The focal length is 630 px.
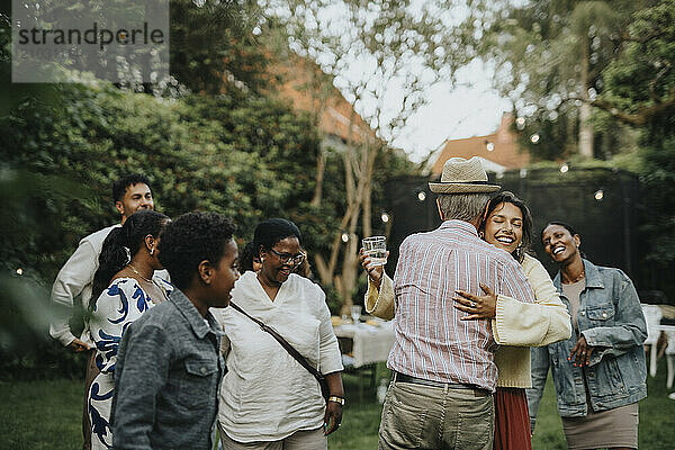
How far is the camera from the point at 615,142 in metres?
15.0

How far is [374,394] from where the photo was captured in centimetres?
776

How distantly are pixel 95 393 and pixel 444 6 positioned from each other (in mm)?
10277

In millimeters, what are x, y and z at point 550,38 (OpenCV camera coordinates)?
(4792, -4185, 14227)

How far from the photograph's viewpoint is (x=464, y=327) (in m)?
2.42

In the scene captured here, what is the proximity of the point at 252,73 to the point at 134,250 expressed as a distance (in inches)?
364

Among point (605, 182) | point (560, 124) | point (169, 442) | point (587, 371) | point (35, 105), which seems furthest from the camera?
point (560, 124)

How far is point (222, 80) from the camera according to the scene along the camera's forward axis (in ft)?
37.6

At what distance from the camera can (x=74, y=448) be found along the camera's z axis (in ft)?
18.2

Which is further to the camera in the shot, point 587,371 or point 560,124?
point 560,124

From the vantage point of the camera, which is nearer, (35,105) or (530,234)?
(35,105)

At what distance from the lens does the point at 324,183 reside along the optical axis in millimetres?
11672

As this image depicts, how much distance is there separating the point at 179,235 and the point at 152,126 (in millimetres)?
7331

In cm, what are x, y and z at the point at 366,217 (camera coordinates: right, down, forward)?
(54, -14, 1188)

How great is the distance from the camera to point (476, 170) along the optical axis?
8.85ft

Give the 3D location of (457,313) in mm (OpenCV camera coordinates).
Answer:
(460, 339, 2430)

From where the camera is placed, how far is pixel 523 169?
11398 millimetres

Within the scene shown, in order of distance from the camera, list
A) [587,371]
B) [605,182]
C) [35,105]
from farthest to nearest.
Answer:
1. [605,182]
2. [587,371]
3. [35,105]

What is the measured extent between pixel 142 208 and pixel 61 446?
2.84 meters

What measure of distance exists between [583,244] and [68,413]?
27.0 ft

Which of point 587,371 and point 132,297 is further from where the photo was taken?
point 587,371

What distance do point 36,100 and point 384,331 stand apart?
23.2ft

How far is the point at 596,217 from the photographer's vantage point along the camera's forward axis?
426 inches
